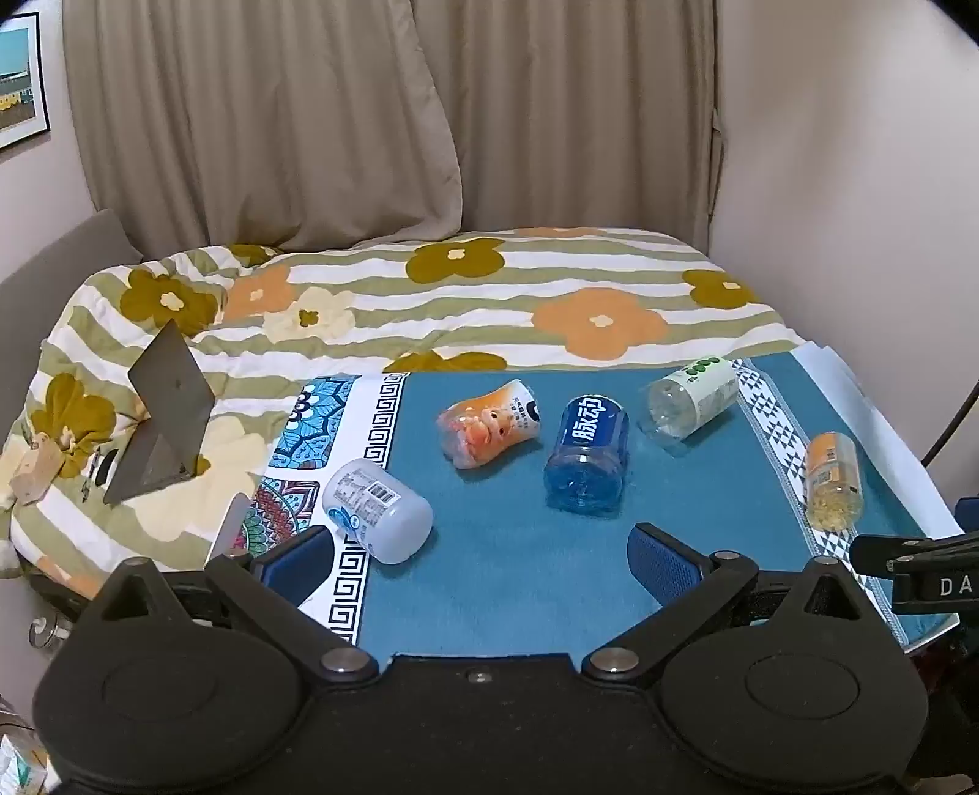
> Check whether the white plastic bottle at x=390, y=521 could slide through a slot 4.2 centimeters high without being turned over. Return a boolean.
False
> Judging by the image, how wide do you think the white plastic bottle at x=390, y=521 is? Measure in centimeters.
Approximately 5.5 centimeters.
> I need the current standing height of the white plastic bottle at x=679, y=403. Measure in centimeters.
Approximately 6.2 centimeters.
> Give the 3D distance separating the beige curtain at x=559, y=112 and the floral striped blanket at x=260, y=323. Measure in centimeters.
Approximately 109.4 centimeters.
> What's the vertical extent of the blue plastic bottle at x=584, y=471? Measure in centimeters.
Approximately 6.2 centimeters.
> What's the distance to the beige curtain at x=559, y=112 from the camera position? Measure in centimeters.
Approximately 118.2 centimeters.
